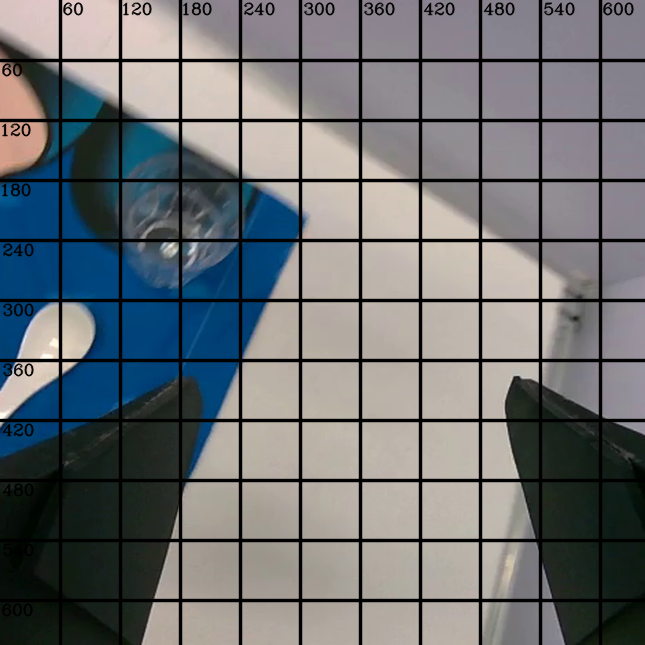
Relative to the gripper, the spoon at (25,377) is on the left.
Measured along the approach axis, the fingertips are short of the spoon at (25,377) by 13.5 cm.
